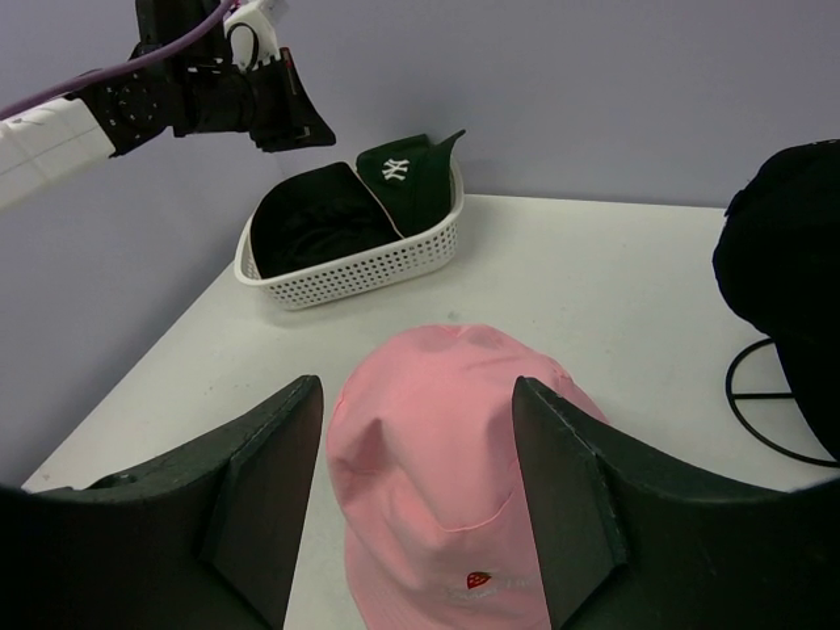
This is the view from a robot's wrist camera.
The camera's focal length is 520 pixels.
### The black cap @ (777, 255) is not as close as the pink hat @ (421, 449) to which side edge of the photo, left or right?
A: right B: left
B: left

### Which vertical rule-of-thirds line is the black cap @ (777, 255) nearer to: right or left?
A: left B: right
B: right

